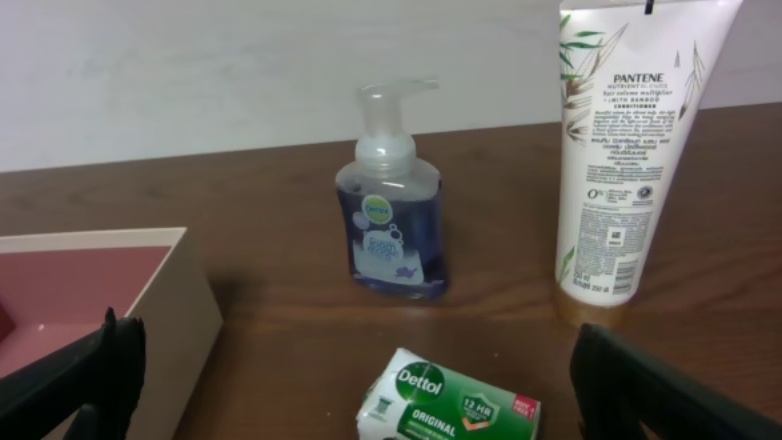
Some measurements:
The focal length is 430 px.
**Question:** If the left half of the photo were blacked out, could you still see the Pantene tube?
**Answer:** yes

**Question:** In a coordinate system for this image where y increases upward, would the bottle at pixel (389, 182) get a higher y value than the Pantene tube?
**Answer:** no

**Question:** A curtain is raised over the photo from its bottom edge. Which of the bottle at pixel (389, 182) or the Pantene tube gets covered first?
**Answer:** the bottle

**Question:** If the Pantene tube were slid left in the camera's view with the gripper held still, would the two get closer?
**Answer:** yes

